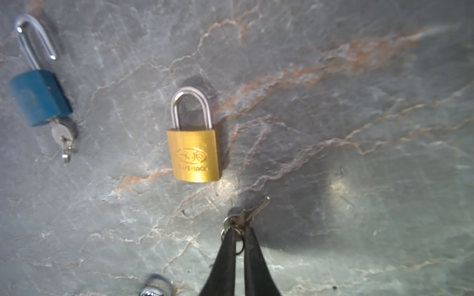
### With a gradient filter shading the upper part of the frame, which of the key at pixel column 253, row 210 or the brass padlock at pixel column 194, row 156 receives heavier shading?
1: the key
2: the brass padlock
2

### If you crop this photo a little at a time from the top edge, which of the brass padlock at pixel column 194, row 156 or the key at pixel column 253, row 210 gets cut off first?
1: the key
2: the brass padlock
2

